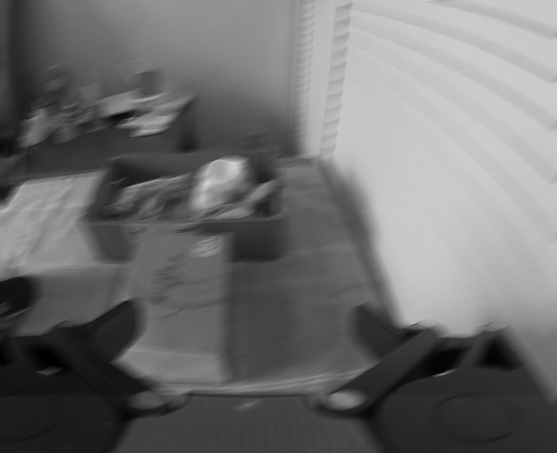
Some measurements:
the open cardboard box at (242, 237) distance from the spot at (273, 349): 0.119 m
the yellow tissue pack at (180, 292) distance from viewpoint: 0.259 m
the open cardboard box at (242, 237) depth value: 0.338 m
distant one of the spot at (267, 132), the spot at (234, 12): the spot at (267, 132)
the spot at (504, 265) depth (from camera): 0.175 m
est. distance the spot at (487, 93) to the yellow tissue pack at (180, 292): 0.279 m
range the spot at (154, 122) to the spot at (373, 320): 0.763 m
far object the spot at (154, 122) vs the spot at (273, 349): the spot at (154, 122)
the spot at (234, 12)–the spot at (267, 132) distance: 0.418 m
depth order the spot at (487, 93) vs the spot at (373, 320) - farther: the spot at (487, 93)
